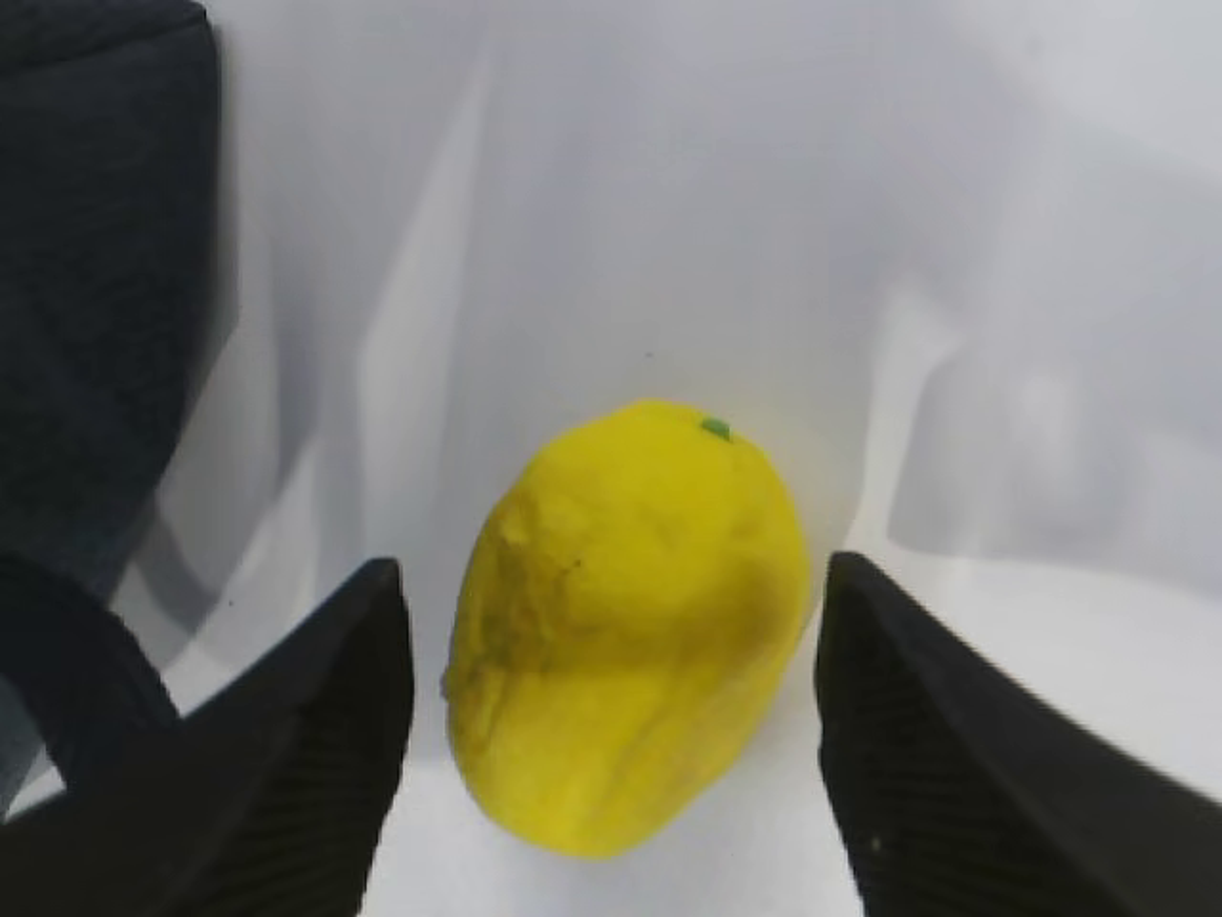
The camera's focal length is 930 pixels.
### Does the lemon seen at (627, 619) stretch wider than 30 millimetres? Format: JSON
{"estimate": true}

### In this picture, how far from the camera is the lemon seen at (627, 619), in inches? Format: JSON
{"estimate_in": 4.9}

